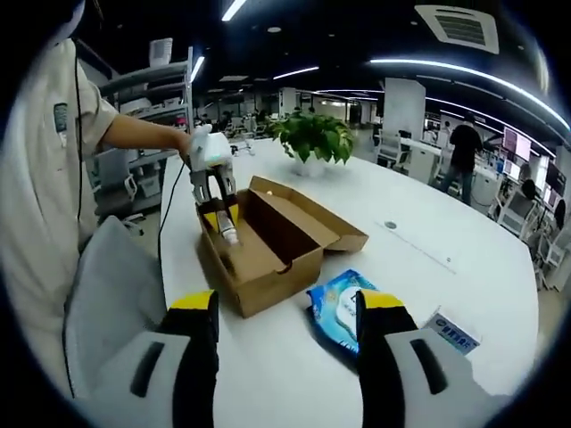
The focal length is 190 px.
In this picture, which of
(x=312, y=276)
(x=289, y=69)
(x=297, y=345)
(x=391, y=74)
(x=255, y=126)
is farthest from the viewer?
(x=255, y=126)

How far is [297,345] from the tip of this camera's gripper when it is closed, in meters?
0.178

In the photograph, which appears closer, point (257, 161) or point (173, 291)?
point (173, 291)

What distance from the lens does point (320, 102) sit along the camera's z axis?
567.3cm

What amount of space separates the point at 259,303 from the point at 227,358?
106 mm

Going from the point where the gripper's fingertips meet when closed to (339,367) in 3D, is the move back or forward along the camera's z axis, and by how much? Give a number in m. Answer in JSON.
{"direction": "forward", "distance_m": 0.062}

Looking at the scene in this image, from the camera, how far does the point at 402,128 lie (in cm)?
425.2

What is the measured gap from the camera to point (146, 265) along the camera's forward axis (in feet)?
1.086

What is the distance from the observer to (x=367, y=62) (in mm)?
3344

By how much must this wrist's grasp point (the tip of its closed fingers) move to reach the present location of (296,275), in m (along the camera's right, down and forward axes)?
(0.005, 0.049, 0.160)

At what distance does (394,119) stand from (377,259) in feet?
18.614

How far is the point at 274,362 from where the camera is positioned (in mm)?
203

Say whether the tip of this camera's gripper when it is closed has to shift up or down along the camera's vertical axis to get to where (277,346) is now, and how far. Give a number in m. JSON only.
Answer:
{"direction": "down", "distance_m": 0.147}

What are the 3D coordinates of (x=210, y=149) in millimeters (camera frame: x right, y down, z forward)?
(-123, -99, 275)

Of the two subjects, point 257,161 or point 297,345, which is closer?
point 297,345

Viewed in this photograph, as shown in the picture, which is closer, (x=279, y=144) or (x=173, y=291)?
(x=173, y=291)

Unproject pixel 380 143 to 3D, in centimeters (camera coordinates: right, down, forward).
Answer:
(175.1, -125.8, 301.8)

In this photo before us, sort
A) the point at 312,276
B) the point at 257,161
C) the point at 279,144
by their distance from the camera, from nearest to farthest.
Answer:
the point at 312,276, the point at 257,161, the point at 279,144

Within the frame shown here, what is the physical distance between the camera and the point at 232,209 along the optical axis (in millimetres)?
367

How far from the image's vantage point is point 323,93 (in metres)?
5.496

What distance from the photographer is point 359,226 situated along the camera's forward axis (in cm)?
49.9

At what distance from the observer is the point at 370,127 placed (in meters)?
5.103

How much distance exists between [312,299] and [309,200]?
330mm

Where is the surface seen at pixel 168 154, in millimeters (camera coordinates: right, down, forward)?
(-1498, -714, 1976)

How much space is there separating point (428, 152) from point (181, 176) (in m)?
3.153

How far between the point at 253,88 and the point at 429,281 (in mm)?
7135

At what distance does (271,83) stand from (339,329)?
7.179 m
